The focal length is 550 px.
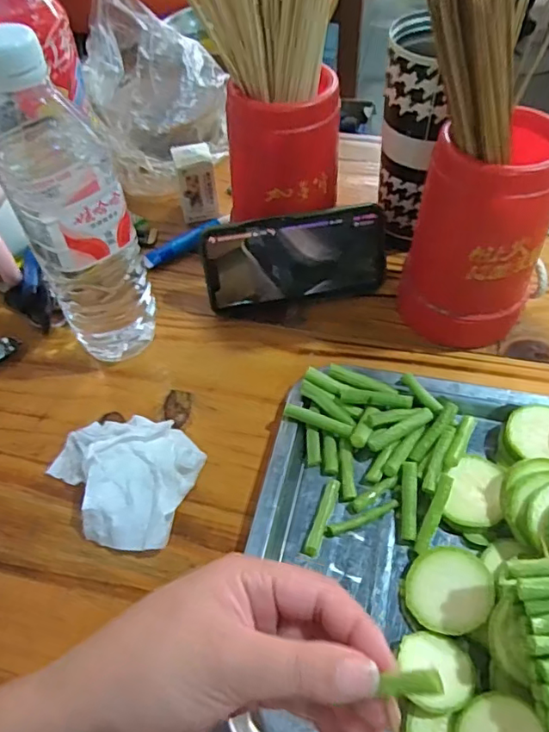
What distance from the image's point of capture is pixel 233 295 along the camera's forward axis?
1.456 ft

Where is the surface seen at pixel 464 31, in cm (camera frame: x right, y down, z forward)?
(9.7, -17.1, 28.0)

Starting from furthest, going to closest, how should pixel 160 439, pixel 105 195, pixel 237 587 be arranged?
pixel 160 439
pixel 105 195
pixel 237 587

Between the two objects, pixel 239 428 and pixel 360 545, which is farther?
pixel 239 428

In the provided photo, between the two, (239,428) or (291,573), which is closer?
(291,573)

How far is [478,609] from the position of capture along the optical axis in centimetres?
29.8

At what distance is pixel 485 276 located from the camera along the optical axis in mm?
373

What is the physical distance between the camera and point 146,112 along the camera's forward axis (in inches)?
20.84

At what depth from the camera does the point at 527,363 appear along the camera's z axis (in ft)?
1.37

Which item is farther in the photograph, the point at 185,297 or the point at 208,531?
the point at 185,297

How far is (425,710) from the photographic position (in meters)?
0.28

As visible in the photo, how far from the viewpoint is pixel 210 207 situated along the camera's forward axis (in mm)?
520

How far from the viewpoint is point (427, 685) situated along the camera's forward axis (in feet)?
0.63

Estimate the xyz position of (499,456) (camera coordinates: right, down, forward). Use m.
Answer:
(0.149, 0.060, 0.363)

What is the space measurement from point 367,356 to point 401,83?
0.645 feet

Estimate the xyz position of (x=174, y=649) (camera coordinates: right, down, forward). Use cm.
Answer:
(-3.7, 10.4, 20.2)

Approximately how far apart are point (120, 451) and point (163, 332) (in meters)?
0.12

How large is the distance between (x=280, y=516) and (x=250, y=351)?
0.456ft

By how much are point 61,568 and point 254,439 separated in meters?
0.15

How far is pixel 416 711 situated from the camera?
27.7 cm

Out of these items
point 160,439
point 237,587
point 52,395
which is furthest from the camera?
point 52,395

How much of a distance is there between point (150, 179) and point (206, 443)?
10.72 inches
